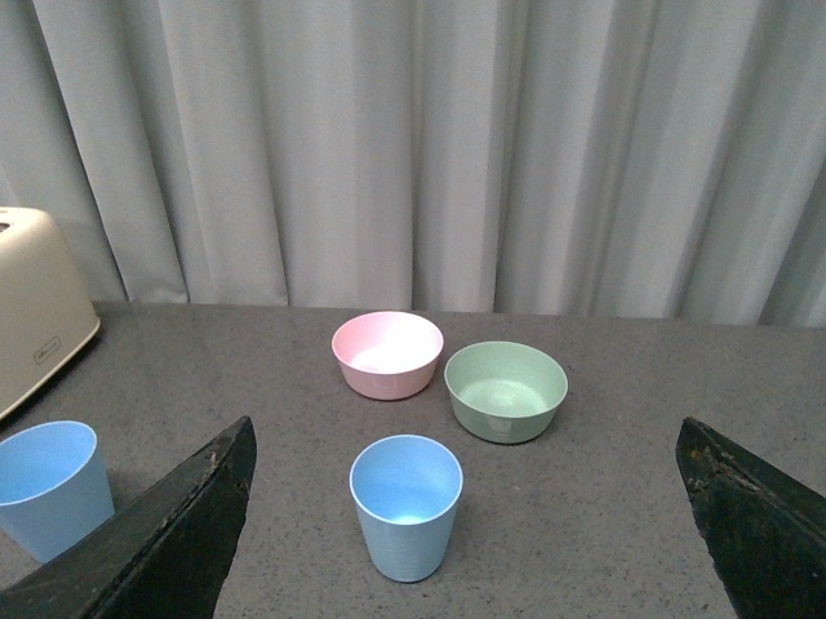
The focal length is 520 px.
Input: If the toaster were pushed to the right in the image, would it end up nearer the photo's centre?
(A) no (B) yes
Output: B
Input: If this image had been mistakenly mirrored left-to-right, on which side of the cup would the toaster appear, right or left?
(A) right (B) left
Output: A
